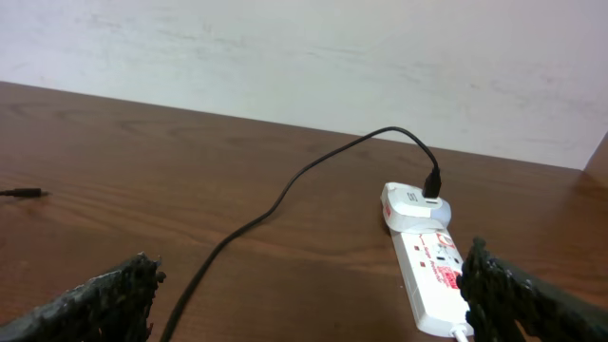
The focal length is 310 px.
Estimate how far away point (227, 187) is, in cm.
41.2
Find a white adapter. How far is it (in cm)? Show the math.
Pixel: (416, 215)
Endpoints: (401, 268), (459, 253)
Size in pixels = sqrt((459 - 401)**2 + (268 - 253)**2) = 60 px
True size ~ 6.1 cm
Depth = focal length * true size / size in pixels = 310 * 6.1 / 60 = 31.5 cm
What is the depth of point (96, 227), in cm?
32.4
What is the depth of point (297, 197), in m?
0.413
